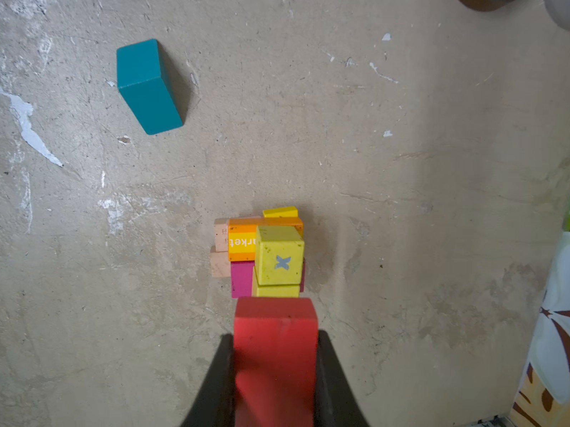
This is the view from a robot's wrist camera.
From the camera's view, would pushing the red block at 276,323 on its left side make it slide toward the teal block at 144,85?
No

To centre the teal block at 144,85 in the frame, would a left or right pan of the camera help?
Left

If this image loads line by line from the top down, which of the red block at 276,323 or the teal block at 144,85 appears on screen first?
The teal block

